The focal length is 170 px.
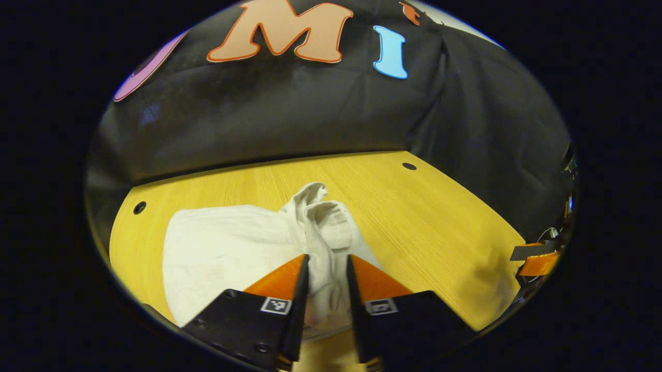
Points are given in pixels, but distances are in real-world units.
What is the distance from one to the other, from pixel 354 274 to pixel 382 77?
21.96 inches

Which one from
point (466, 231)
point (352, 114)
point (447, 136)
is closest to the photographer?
point (466, 231)

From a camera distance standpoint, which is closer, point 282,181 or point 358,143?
point 282,181

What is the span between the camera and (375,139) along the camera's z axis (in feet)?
1.80

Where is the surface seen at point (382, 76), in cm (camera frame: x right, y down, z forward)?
(16.2, -39.6, 38.0)

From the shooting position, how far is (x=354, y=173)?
0.44 metres

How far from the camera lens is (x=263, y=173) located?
0.39 m

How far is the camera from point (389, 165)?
1.682ft

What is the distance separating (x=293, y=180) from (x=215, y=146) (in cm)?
22.6

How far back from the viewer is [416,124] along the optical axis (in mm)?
579

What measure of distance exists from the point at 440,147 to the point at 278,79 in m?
0.80

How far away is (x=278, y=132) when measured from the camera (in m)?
0.39

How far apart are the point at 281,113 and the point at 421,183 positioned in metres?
0.44

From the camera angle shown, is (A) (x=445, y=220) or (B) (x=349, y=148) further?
(B) (x=349, y=148)

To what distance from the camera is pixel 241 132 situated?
13.30 inches

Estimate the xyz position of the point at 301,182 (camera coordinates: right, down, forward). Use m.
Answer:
(-0.067, -0.018, 0.377)

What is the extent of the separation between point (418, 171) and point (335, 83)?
0.40 meters

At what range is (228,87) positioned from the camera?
24.2 cm

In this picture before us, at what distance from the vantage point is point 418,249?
0.773 ft

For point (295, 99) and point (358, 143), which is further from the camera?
point (358, 143)

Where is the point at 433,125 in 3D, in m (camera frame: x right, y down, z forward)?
(0.491, -0.341, 0.623)

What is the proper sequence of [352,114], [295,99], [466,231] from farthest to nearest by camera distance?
[352,114]
[295,99]
[466,231]

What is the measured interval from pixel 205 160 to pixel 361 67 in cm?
51.2
